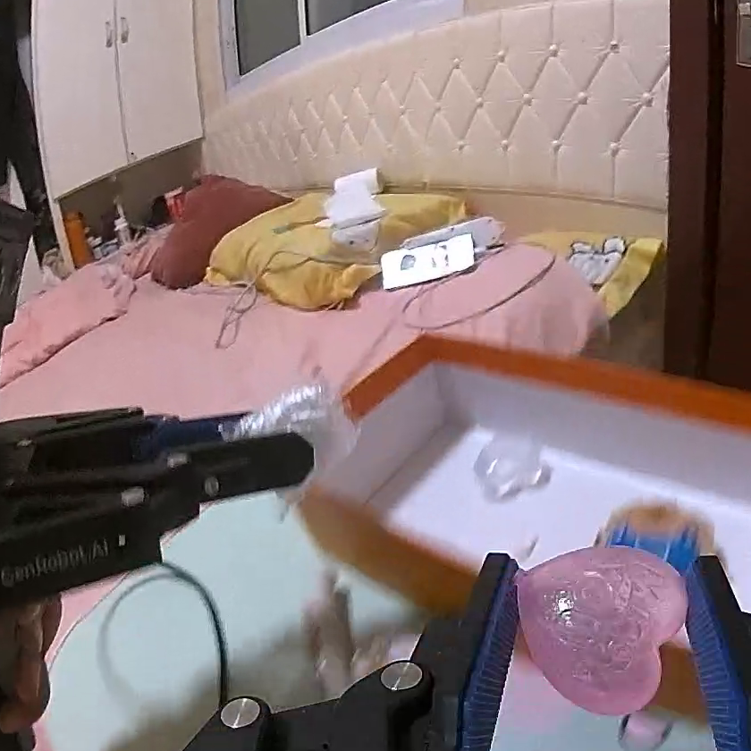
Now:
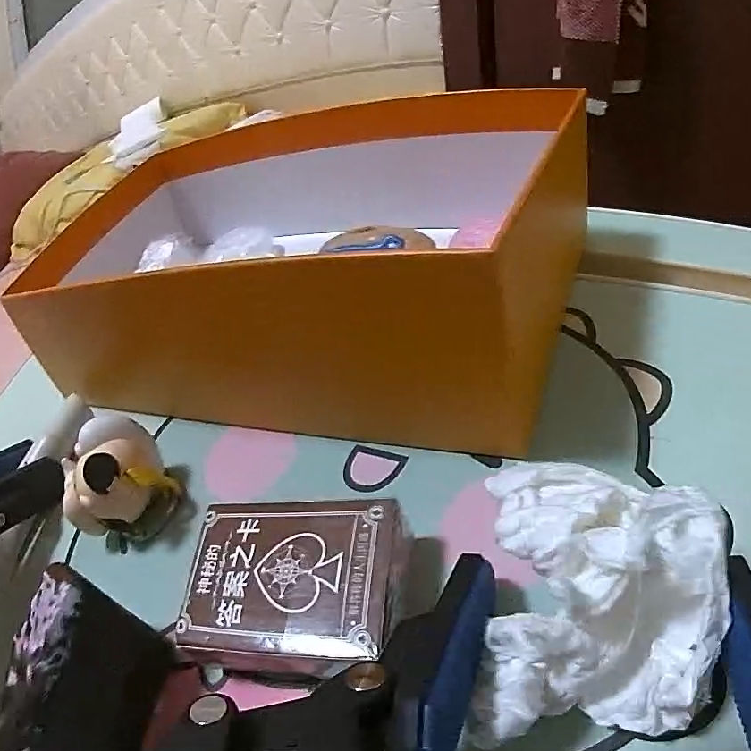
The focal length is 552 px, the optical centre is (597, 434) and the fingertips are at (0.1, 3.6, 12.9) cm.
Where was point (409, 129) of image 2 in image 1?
[710, 414]
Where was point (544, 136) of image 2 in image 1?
out of view
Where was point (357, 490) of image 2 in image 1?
out of view
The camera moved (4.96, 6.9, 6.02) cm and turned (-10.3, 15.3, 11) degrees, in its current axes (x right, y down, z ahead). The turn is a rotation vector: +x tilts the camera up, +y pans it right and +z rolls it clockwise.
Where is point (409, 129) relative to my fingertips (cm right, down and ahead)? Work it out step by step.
In image 1: (710, 414)
Lens distortion: too large to triangulate
Depth ≈ 19.4 cm
Right of the camera ≈ -7.8 cm
Down from the camera ≈ -12.7 cm
Offset = (right, down, depth) - fingertips = (-7.8, -12.7, 19.4) - (0.1, 3.6, 12.9) = (-7.9, -16.3, 6.5) cm
Would closing now pinch that exact spot? no
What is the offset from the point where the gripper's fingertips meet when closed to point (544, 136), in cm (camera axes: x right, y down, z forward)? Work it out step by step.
In image 1: out of view, so can't triangulate
Depth ≈ 19.3 cm
Right of the camera ≈ -2.1 cm
Down from the camera ≈ -11.7 cm
Offset = (right, down, depth) - fingertips = (-2.1, -11.7, 19.3) - (0.1, 3.6, 12.9) = (-2.2, -15.3, 6.4) cm
Would closing now pinch that exact spot? no
